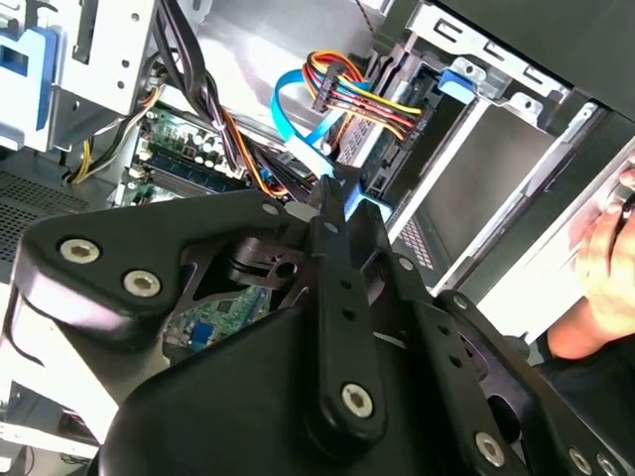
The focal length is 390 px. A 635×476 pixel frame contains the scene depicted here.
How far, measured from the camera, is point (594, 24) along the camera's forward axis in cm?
15.7

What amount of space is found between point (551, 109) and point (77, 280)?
0.20 meters

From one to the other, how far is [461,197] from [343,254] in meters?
0.21

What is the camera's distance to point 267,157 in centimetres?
30.1

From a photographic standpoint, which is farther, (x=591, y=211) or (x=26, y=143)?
(x=591, y=211)

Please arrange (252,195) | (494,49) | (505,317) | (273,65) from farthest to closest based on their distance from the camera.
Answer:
(505,317), (273,65), (494,49), (252,195)

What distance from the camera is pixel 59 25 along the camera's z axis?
0.17 meters

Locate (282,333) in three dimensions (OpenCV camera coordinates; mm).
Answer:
(-7, 20, 80)

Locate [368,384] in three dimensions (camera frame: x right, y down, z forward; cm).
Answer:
(0.9, 2.6, 6.8)

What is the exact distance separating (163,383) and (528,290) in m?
0.48

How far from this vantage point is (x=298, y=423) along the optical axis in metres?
0.06

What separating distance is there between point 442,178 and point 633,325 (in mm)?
299

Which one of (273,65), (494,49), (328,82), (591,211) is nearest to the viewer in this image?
(494,49)

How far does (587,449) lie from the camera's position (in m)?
0.08

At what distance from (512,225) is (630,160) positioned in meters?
0.26

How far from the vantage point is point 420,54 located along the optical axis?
0.20 meters

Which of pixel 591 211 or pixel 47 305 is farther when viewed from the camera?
pixel 591 211

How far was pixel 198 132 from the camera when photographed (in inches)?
13.17

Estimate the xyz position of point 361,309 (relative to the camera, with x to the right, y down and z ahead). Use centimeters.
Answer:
(1.0, 1.6, 8.7)

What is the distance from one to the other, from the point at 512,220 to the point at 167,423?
0.660 ft

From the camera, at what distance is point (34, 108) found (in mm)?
175

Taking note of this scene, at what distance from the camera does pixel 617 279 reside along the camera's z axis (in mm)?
381

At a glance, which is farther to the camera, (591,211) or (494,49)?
(591,211)
